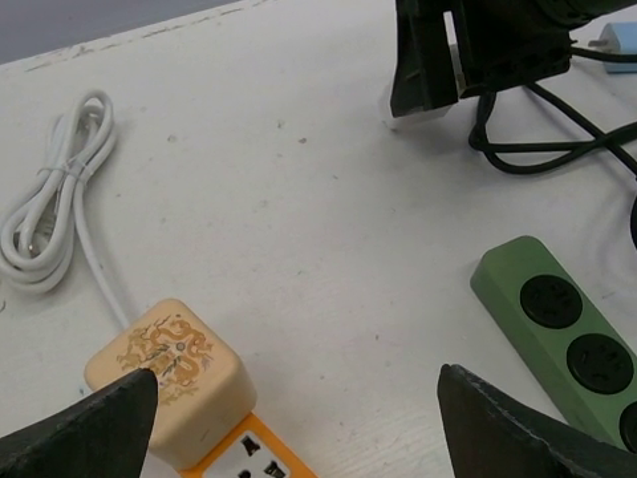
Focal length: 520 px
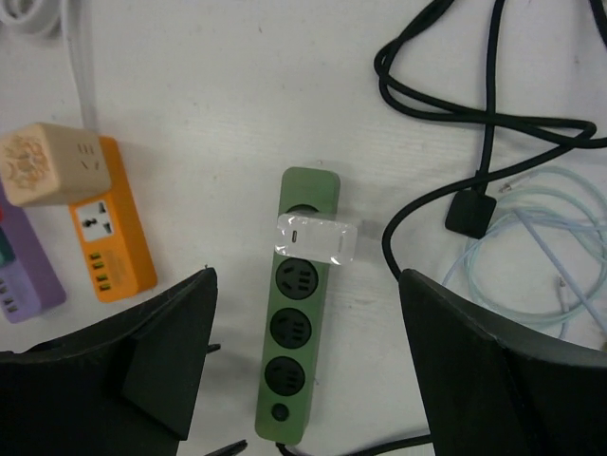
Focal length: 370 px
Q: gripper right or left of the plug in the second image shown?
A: left
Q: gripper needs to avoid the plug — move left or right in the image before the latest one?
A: right
